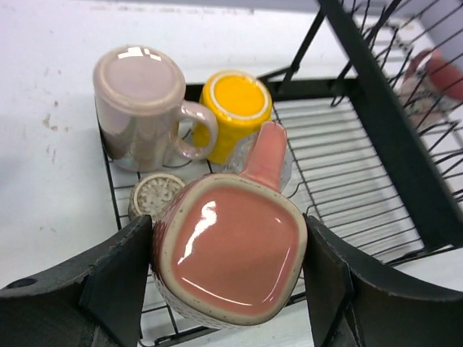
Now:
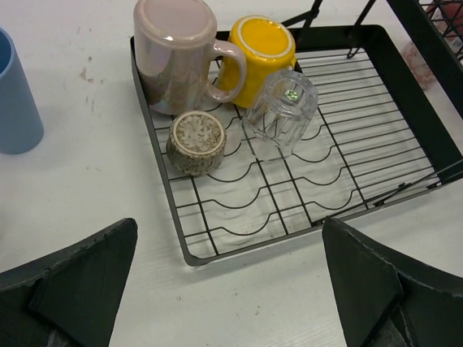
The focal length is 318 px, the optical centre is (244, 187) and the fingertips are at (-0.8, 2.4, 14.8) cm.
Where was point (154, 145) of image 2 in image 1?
[114, 206]
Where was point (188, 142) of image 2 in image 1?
[150, 209]
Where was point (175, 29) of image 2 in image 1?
[137, 93]
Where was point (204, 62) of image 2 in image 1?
[171, 123]
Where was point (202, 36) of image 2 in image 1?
[167, 101]
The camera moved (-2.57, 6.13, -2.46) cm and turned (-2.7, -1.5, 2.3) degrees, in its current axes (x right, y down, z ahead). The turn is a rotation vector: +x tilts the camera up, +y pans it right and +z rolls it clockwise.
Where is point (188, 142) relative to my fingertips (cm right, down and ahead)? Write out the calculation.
In image 1: (150, 209)
Lens distortion: small
Without the rotation = (150, 209) rotated by (2.7, 1.5, -2.3) degrees = (160, 197)
Parallax in y = 197 - 142 = 55 px
Pixels from centre = 197 - 187 = 10 px
Depth = (focal length * move down - pixels from centre * move ahead) / parallax = (318 * 6.13 - 10 * (-2.46)) / 55 = (1949.34 - (-24.6)) / 55 = 1973.94 / 55 = 35.9 cm
Right of the camera = (x - centre x) * depth / focal length = (188 - 244) * 35.9 / 318 = -6.3 cm
Down from the camera = (y - centre y) * depth / focal length = (142 - 187) * 35.9 / 318 = -5.1 cm
Offset = (right, down, depth) - fingertips = (-6.3, -5.1, 35.9) - (-0.8, 2.4, 14.8) = (-5.5, -7.5, 21.1) cm
Between the fingers? no
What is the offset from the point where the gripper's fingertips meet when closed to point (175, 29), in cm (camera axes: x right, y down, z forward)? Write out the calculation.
In image 1: (137, 93)
Lens distortion: small
Without the rotation = (137, 93) rotated by (2.7, 1.5, -2.3) degrees = (141, 82)
Parallax in y = 82 - 29 = 53 px
Pixels from centre = 82 - 187 = -105 px
Depth = (focal length * move down - pixels from centre * move ahead) / parallax = (318 * 6.13 - (-105) * (-2.46)) / 53 = (1949.34 - 258.3) / 53 = 1691.04 / 53 = 31.9 cm
Right of the camera ≈ -7.0 cm
Down from the camera ≈ -16.0 cm
Offset = (right, down, depth) - fingertips = (-7.0, -16.0, 31.9) - (-0.8, 2.4, 14.8) = (-6.2, -18.4, 17.1) cm
Between the fingers? no
